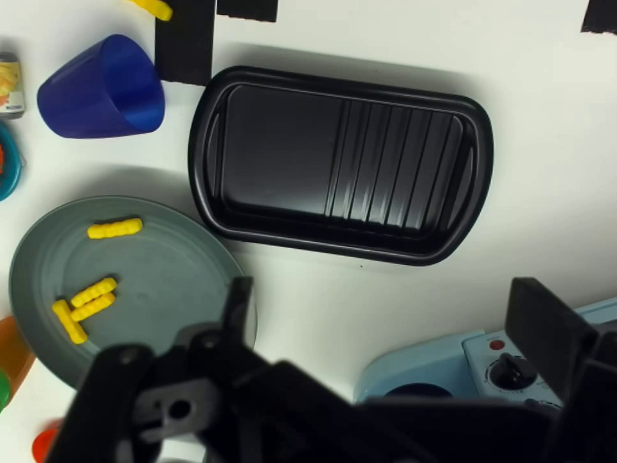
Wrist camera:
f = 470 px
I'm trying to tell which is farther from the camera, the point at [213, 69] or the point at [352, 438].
point at [213, 69]
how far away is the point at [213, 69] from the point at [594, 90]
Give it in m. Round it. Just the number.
0.31
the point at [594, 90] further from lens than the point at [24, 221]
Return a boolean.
False
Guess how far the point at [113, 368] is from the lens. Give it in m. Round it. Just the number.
0.10
